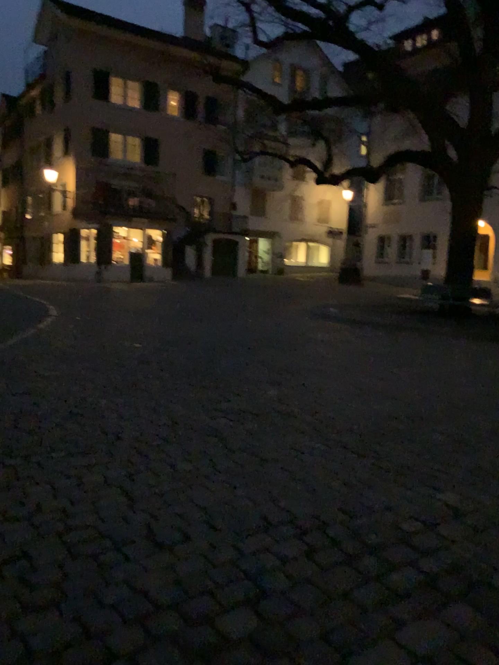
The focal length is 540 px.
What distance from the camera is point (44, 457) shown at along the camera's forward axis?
133 inches

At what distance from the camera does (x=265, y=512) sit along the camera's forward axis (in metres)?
2.79

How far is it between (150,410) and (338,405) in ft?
5.48

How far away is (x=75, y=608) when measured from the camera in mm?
1979

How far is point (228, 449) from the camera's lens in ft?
12.0

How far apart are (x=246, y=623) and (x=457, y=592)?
0.89m

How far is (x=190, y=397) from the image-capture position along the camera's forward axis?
16.1 feet

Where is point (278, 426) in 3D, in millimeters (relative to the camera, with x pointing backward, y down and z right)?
(-4234, 785, 230)

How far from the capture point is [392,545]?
252cm

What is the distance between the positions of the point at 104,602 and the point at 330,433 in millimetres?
2390

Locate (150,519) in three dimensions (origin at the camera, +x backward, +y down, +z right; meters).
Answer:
(-2.65, 0.95, -0.48)

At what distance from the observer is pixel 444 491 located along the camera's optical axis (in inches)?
124

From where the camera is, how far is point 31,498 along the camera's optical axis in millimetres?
2801

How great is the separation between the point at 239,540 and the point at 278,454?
116 cm

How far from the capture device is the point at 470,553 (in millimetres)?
2480

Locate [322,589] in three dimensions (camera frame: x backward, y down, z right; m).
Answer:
(-2.17, 1.05, 0.29)

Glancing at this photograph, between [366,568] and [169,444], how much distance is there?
1758 millimetres
